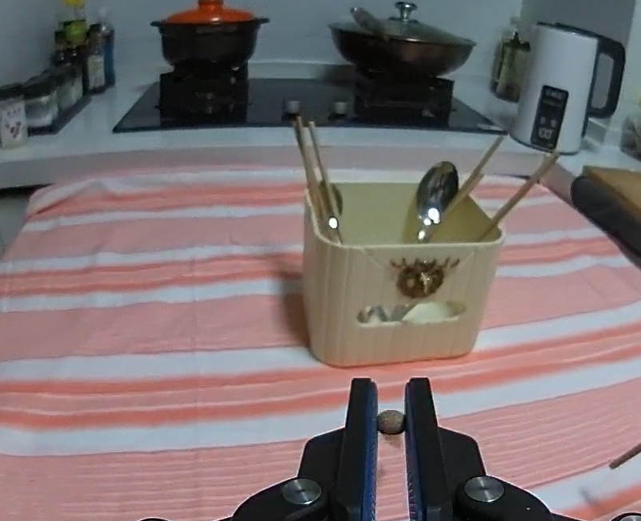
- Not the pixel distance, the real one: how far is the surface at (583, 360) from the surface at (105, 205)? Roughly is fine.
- Around 65 cm, point to point.
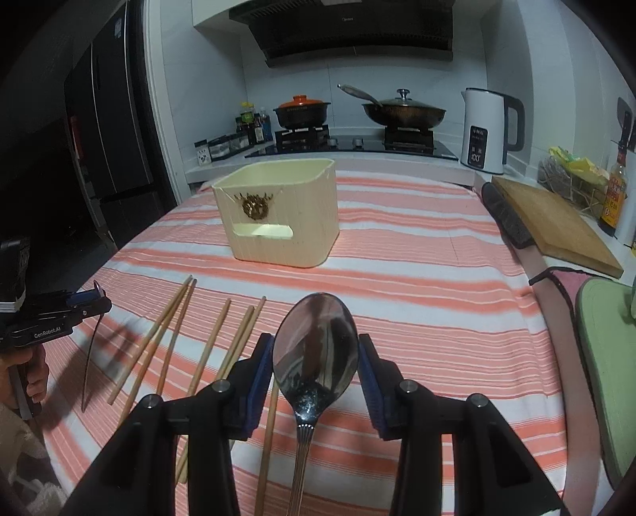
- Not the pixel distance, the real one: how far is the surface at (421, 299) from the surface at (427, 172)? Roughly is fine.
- Around 47 cm, point to point.
